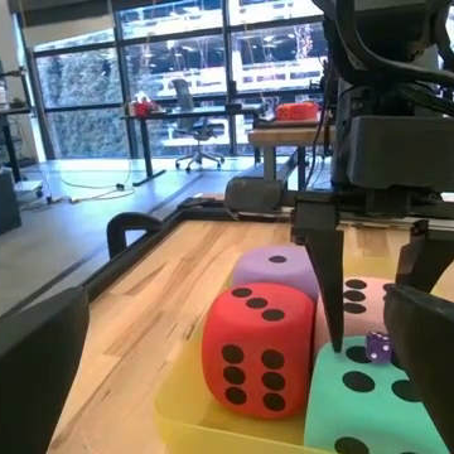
For this image, determine the depth of the pink die at pixel column 363, row 291. Give it in cm.
=> 32.1 cm
Check the distance from my fingertips to the dice at pixel column 367, row 414. Give it in cm.
=> 14.1 cm
Are my fingertips within 40 cm of the purple die at pixel column 377, row 341? Answer yes or no.
=> yes
Robot: what's my move to the red die at pixel column 257, row 332 in my own frame, on all axes? Give it in cm.
=> right: 2.6 cm, down: 10.9 cm, forward: 14.9 cm
I need to line up with the pink die at pixel column 363, row 291. How far sideways? Give it in cm.
=> right: 11.3 cm
